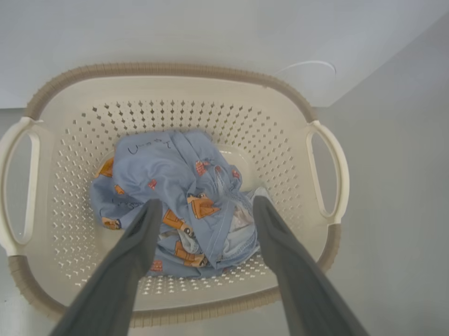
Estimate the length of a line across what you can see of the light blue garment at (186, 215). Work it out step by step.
True size ~ 19.6 cm
Opposite edges: (118, 142), (233, 265)
Apparent size = sqrt((233 - 118)**2 + (265 - 142)**2) = 168 px
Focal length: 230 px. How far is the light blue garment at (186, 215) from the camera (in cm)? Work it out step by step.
Depth = focal length * true size / apparent size = 230 * 19.6 / 168 = 26.8 cm
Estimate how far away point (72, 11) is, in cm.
17.1
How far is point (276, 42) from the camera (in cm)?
23.5
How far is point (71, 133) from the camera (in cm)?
22.5
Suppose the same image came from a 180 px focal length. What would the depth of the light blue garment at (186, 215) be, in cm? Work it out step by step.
Depth = focal length * true size / apparent size = 180 * 19.6 / 168 = 21.0 cm
